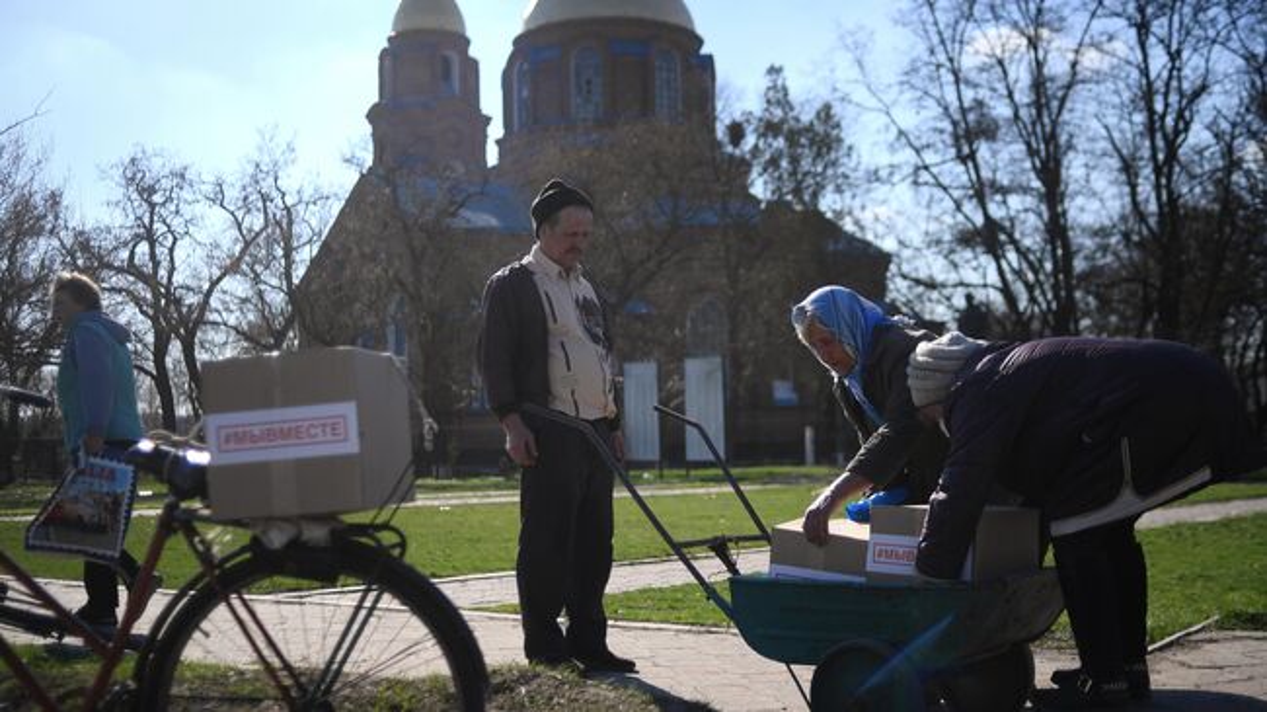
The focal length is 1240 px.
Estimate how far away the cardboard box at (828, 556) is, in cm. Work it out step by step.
Edges: (770, 544), (867, 550)
True span ≈ 34.1 cm
Span in the image = sqrt((867 - 770)^2 + (550 - 544)^2) = 97 px
Depth = focal length * true span / span in the image = 1240 * 34.1 / 97 = 435.9 cm
